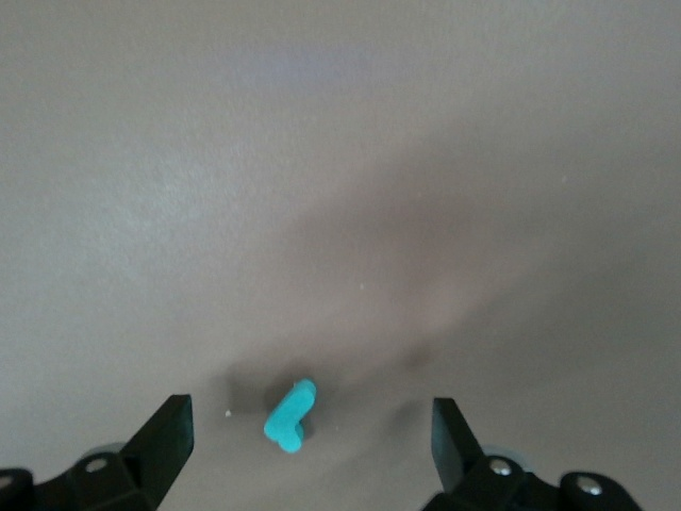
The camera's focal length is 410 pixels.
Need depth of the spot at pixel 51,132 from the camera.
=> 15.6cm
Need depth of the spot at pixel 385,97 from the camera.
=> 14.9cm
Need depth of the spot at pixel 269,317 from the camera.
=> 16.2cm
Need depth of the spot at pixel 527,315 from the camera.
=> 15.8cm
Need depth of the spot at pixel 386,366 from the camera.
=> 16.3cm
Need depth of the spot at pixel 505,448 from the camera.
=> 16.5cm
